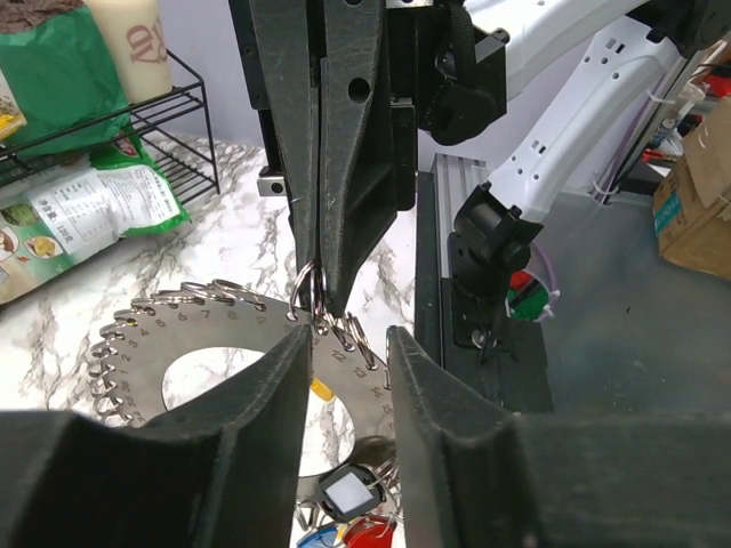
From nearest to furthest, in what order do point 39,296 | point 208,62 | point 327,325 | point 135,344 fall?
point 327,325, point 135,344, point 39,296, point 208,62

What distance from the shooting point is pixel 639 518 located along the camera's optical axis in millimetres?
29

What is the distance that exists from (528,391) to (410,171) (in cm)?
37.9

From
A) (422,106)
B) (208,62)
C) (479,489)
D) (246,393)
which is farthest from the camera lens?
(208,62)

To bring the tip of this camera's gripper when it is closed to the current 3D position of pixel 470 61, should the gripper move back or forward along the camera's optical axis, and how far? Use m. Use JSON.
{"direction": "forward", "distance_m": 0.120}

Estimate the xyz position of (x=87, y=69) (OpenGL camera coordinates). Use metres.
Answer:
(-0.274, 0.205, -0.431)

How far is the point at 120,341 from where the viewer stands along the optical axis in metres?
0.177

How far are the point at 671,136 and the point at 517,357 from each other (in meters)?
0.782

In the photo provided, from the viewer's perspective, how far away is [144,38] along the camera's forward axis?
0.481m

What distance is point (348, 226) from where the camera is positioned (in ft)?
0.548

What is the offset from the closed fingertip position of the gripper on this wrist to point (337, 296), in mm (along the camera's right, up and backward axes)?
(-4, 13, -3)

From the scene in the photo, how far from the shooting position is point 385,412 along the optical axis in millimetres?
178

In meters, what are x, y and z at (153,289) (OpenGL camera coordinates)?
(-0.254, -0.012, -0.527)

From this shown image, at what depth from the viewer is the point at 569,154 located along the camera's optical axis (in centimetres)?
43.6

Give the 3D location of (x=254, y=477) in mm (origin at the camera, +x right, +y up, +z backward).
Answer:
(-18, -31, -69)

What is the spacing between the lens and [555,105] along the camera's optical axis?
0.437 metres

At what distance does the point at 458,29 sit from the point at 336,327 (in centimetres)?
20.0

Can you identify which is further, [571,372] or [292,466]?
[571,372]

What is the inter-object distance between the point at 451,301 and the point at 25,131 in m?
0.484

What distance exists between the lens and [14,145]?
413 millimetres

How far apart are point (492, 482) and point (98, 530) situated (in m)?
0.032

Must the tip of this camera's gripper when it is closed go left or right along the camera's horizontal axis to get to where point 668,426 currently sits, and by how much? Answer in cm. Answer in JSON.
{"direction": "right", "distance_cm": 2.9}

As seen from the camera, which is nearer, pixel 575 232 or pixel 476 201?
pixel 476 201

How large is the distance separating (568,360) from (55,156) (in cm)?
61.5

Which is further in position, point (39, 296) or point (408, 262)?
point (408, 262)

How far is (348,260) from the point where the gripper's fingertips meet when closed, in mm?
30

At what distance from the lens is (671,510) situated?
0.095 ft
